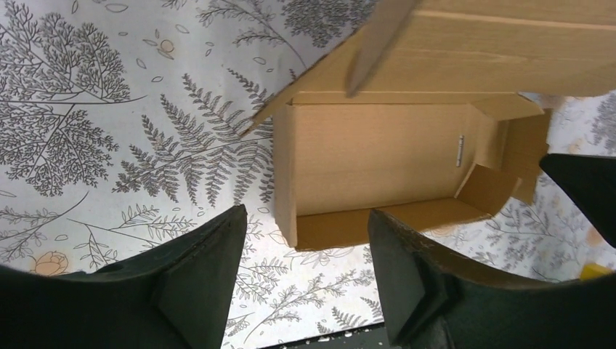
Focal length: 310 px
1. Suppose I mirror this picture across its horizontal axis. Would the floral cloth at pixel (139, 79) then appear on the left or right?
Left
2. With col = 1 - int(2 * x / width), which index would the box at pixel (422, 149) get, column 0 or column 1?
Column 0
